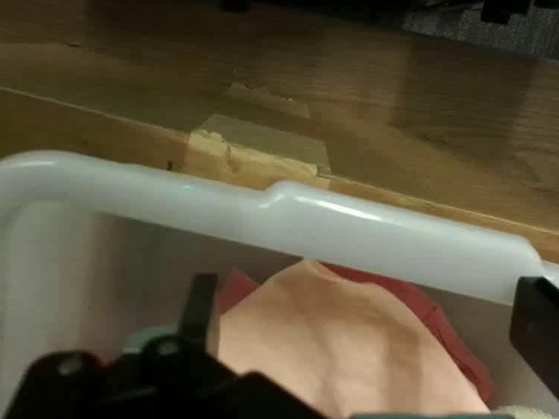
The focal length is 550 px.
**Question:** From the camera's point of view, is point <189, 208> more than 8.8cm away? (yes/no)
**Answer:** yes

